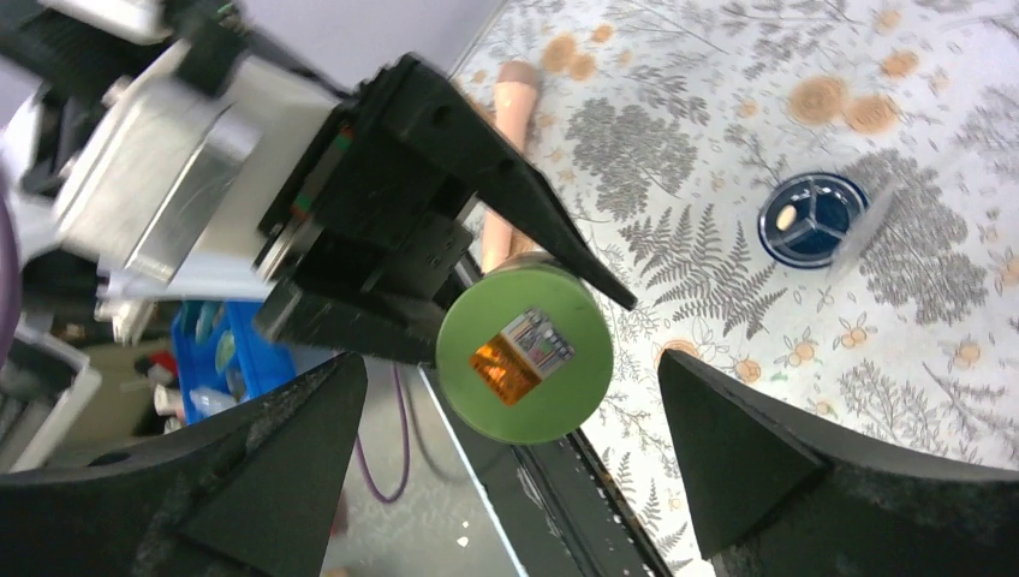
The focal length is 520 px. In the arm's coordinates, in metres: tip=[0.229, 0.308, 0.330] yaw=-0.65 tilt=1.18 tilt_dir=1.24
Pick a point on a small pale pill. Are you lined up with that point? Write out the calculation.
Small pale pill: at (787, 215)
Going straight down, the gripper lands at: (511, 358)
Offset right in the image ≈ 0.023 m
Offset up in the image ≈ 0.125 m
Image right, in the arm's axes = (cos(yaw), sin(yaw)) = (cos(-0.65), sin(-0.65)) = (0.796, -0.605)
Image up, in the arm's axes = (-sin(yaw), cos(yaw)) = (0.605, 0.796)
Move = offset right · image right + offset up · image up = 0.023 · (0.796, -0.605) + 0.125 · (0.605, 0.796) = (0.094, 0.086) m
Goal = tip + move = (0.229, 0.308) + (0.094, 0.086) = (0.323, 0.394) m
Distance to move = √(0.094² + 0.086²) = 0.127 m
Lined up (within 0.02 m)? 0.127 ≥ 0.02, so no
